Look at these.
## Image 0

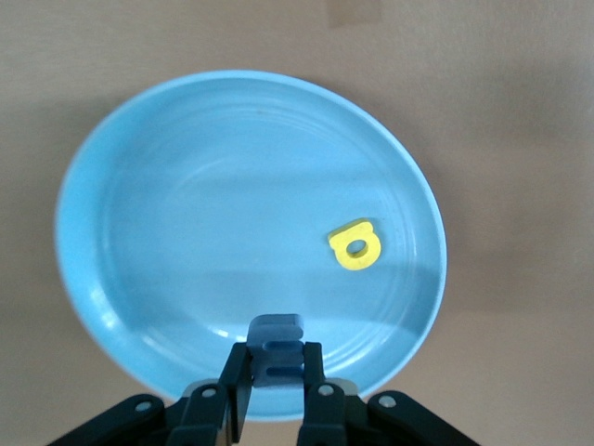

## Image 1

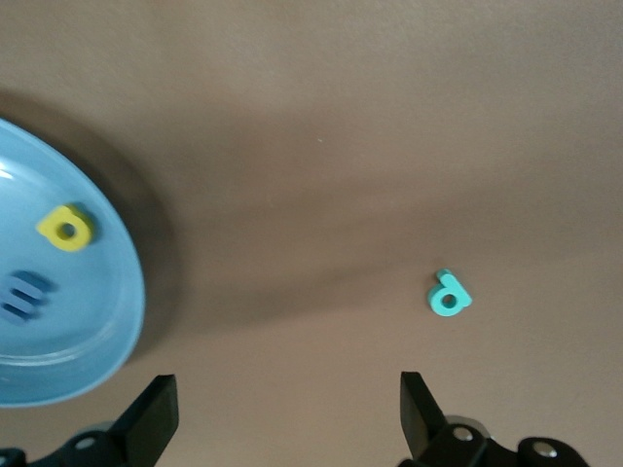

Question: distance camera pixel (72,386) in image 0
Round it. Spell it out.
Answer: Twenty-six centimetres

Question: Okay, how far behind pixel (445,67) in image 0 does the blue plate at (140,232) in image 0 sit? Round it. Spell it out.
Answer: Three centimetres

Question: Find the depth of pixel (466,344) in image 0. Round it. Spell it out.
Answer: Twenty-two centimetres

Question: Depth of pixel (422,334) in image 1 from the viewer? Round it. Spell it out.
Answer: Twenty-seven centimetres

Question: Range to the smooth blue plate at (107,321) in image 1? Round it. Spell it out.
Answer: Twenty-five centimetres

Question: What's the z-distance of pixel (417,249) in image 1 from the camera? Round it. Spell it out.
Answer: Twenty-four centimetres

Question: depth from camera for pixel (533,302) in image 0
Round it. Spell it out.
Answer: Twenty-one centimetres

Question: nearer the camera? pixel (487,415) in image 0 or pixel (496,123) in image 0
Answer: Pixel (496,123) in image 0

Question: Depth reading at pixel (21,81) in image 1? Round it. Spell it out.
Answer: Twenty centimetres

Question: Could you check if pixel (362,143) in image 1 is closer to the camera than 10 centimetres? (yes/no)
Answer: No

